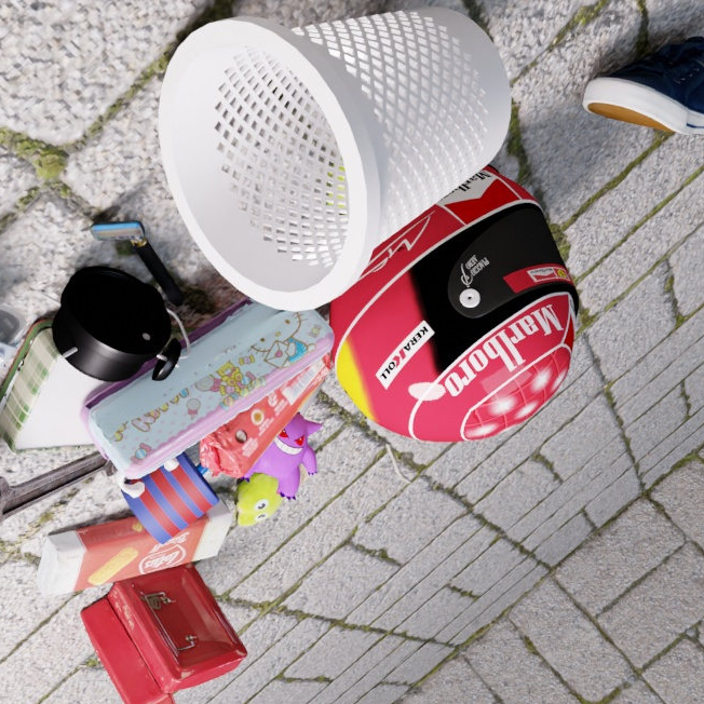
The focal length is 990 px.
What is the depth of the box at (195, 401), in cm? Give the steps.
Edges: (94, 445), (326, 321)
Physical span ≈ 22.3 cm
Span in pixels = sqrt((326 - 94)^2 + (445 - 321)^2) = 263 px
Depth = focal length * physical span / span in pixels = 990 * 22.3 / 263 = 83.9 cm
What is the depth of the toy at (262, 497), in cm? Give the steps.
Edges: (255, 473), (255, 524)
Physical span ≈ 6.3 cm
Span in pixels = 524 - 473 = 51 px
Depth = focal length * physical span / span in pixels = 990 * 6.3 / 51 = 122.3 cm
